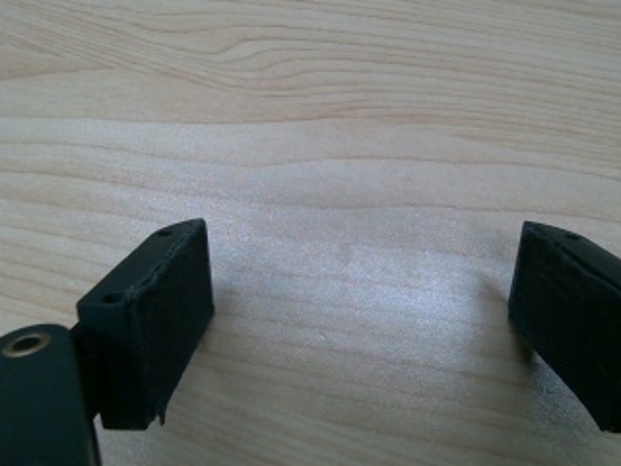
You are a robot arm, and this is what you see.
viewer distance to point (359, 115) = 0.132 m.
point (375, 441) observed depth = 0.089 m.
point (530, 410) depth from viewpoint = 0.090 m.
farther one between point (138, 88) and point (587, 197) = Point (138, 88).
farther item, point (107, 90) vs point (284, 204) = Point (107, 90).
